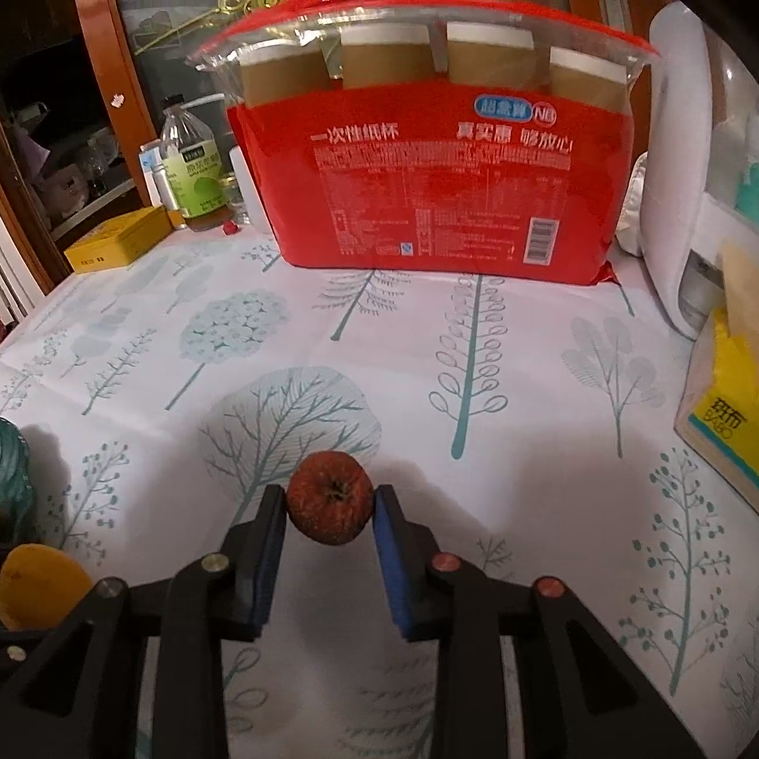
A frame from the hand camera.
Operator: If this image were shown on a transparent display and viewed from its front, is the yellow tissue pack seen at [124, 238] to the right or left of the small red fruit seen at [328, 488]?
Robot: left
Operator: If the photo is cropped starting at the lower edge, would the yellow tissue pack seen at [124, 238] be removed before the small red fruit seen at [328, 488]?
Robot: no
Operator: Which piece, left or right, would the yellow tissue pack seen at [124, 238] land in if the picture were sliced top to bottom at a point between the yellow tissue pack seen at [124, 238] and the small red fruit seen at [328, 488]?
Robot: left
